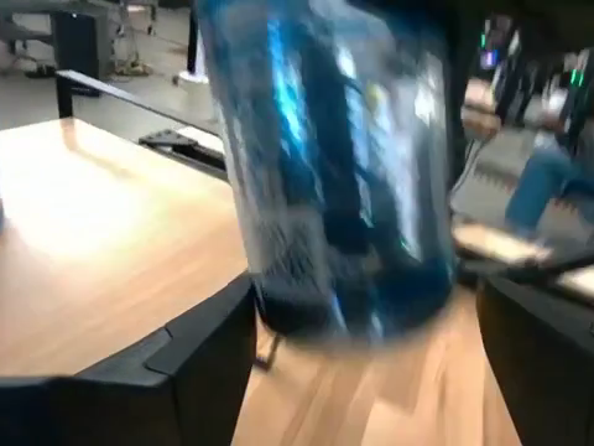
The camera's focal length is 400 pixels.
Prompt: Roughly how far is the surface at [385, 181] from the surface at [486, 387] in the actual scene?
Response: Roughly 14.0 inches.

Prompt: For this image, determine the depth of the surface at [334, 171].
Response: Roughly 3.2 inches.

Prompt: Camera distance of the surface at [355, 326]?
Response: Roughly 3.5 inches.

